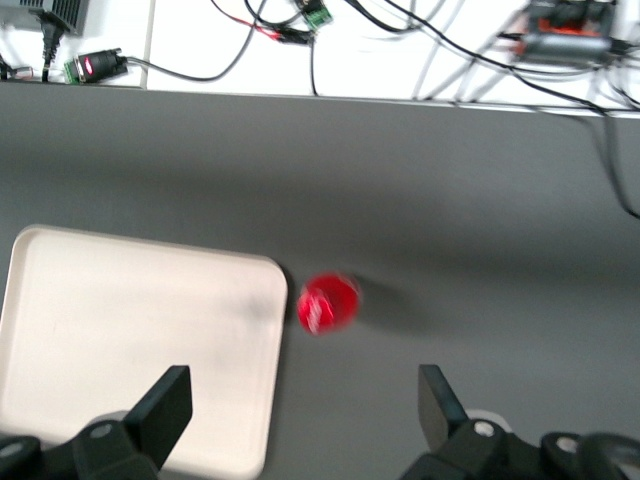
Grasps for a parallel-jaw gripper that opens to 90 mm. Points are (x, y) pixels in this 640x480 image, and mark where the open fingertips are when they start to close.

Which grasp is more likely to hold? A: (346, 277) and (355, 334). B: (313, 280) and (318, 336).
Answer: B

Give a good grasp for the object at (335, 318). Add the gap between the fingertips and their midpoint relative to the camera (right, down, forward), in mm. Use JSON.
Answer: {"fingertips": [[325, 275], [331, 339]], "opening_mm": 54, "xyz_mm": [3, 56, 323]}

